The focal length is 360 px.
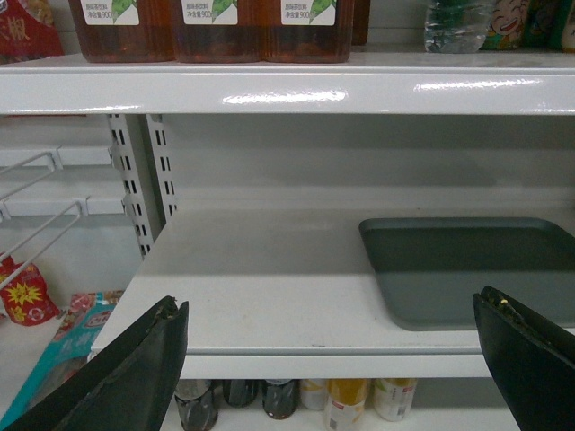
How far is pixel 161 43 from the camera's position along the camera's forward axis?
0.901ft

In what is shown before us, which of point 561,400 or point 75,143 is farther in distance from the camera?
point 75,143

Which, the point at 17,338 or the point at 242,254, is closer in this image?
the point at 242,254

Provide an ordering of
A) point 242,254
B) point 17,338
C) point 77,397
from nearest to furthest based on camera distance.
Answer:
point 77,397 → point 242,254 → point 17,338

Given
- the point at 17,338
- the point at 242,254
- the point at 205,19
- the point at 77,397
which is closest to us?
the point at 77,397

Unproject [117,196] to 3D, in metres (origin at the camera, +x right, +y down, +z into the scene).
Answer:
(-0.330, -0.049, 0.670)

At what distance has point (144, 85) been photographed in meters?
0.255

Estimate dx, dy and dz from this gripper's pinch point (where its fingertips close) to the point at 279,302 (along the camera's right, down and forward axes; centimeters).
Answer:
(-2.9, 8.0, 36.9)

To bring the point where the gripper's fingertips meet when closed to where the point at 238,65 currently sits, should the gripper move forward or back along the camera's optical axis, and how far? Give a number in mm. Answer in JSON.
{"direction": "forward", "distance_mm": 166}

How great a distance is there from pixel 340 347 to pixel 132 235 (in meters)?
0.501

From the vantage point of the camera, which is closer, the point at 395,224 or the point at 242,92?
the point at 242,92

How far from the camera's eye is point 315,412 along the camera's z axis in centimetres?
62.9

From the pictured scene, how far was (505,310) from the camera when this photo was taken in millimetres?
88

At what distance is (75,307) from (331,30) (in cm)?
76.6

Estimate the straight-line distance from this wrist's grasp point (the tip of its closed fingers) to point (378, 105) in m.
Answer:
0.201

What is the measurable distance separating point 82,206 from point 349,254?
48.9 cm

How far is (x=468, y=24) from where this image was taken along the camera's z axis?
0.378 m

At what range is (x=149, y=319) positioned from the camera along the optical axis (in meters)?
0.085

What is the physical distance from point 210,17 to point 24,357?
733 mm

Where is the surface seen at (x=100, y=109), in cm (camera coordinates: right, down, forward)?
(-13.9, -8.0, 25.8)

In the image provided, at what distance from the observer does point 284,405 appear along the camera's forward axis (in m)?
0.611

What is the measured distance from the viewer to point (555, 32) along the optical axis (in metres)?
0.413

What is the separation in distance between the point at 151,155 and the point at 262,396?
479 millimetres

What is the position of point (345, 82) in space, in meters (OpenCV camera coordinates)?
(0.035, -0.100, 0.257)

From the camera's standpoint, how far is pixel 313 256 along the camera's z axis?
562mm

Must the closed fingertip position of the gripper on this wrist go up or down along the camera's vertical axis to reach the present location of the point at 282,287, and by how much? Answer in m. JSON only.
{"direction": "down", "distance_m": 0.066}
